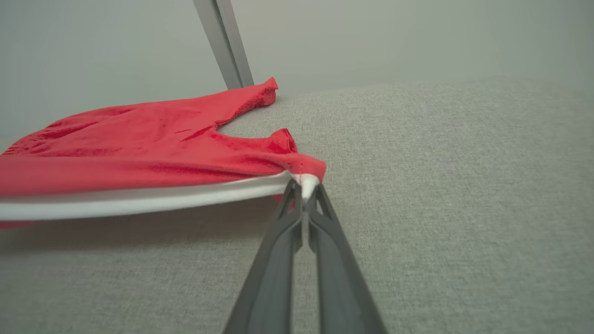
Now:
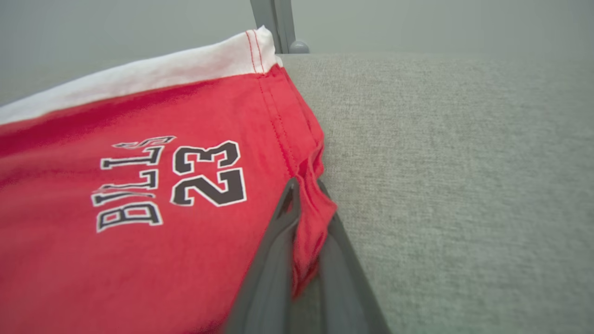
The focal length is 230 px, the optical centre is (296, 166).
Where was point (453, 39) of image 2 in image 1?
[368, 79]
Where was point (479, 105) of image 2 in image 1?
[329, 109]
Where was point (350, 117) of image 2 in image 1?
[265, 123]
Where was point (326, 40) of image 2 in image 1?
[280, 91]
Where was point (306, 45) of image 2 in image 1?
hidden
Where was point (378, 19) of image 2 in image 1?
[312, 73]
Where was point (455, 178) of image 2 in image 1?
[306, 139]
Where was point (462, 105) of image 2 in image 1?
[321, 111]
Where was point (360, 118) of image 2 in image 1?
[270, 123]
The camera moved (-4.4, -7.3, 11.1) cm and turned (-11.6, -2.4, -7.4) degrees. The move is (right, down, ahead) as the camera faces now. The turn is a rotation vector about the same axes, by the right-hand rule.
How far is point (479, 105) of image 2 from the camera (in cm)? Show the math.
Same point in image 1: (329, 109)
Lens distortion: small
Corrected for the turn = (329, 109) rotated by (11.6, 2.4, 7.4) degrees = (353, 62)
Shift in x = 353 - 479 = -126 px
Pixels from centre = 353 - 296 = 57 px
Depth = (focal length * move right - pixels from centre * move ahead) / shift = (230 * (-4.4) - 57 * 11.1) / (-126) = (-1012 - 632.7) / (-126) = -1644.7 / (-126) = 13.1 cm
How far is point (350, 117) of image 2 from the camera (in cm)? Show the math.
Same point in image 1: (265, 123)
Lens distortion: small
Corrected for the turn = (265, 123) rotated by (11.6, 2.4, 7.4) degrees = (282, 69)
Shift in x = 282 - 350 = -68 px
Pixels from centre = 282 - 296 = -14 px
Depth = (focal length * move right - pixels from centre * move ahead) / shift = (230 * (-4.4) - (-14) * 11.1) / (-68) = (-1012 - (-155.4)) / (-68) = -856.6 / (-68) = 12.6 cm
